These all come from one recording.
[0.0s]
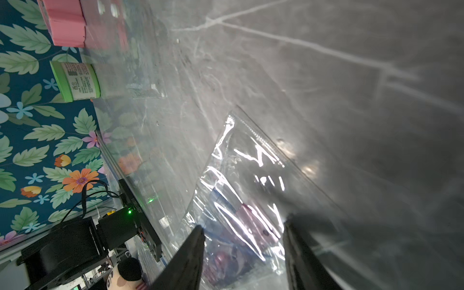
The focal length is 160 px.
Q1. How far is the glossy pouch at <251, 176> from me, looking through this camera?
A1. 106 millimeters

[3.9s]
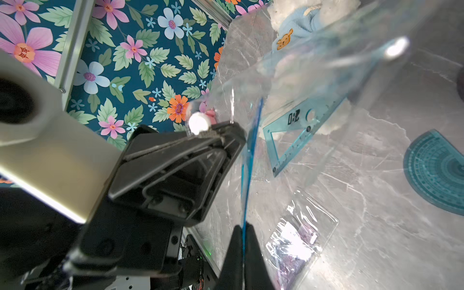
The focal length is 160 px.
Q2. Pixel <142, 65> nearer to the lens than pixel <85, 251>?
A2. no

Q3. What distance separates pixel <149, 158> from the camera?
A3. 98 millimeters

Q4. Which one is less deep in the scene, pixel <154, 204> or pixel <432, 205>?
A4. pixel <154, 204>

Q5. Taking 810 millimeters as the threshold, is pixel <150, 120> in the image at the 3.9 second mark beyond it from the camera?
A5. no

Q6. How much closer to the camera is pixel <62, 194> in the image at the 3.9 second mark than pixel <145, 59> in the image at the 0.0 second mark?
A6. 71 millimeters

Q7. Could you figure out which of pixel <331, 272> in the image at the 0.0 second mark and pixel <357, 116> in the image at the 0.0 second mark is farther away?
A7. pixel <331, 272> in the image at the 0.0 second mark

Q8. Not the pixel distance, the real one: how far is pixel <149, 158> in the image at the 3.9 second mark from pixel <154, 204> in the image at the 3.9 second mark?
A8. 28 millimeters

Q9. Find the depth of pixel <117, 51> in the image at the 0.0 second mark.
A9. 212 millimeters

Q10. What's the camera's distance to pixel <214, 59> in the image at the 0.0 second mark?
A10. 101 millimeters

